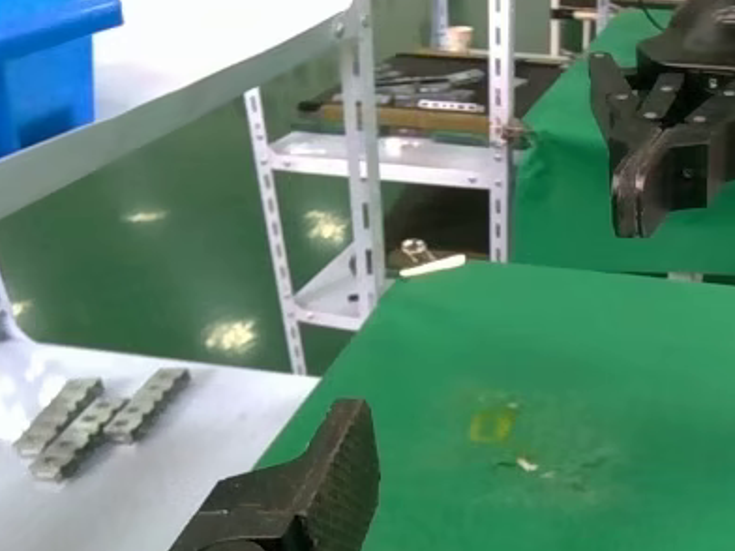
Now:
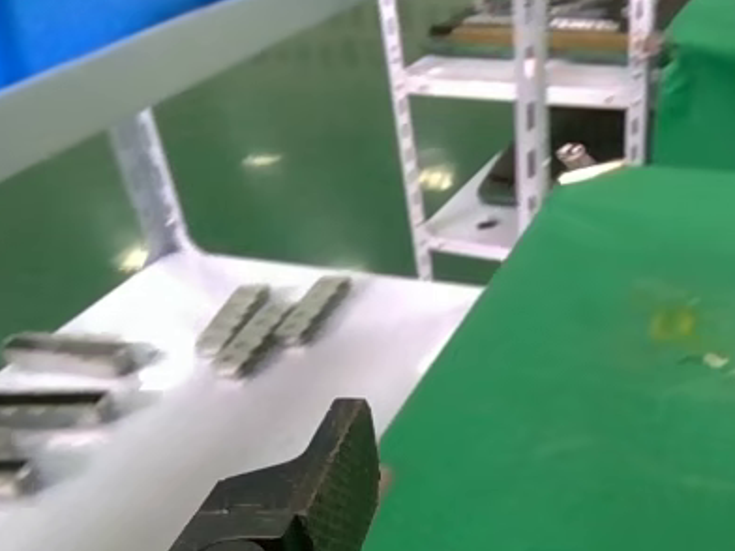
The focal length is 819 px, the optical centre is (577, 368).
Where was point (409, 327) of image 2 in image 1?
[248, 421]
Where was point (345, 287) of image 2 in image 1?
[184, 380]
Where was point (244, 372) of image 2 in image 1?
[66, 474]
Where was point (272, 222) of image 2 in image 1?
[141, 286]
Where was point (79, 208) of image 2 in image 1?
out of view
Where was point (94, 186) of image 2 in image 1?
out of view
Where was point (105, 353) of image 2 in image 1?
out of view
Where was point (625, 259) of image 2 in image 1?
[453, 359]
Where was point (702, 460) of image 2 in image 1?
out of view
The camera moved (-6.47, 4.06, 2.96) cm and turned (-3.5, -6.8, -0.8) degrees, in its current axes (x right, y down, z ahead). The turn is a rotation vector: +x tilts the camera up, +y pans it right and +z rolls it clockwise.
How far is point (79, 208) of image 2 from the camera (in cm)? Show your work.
Match in image 1: out of view, so can't triangulate
Depth ≈ 276.8 cm
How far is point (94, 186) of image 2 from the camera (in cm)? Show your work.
Match in image 1: out of view, so can't triangulate
Depth ≈ 288.4 cm
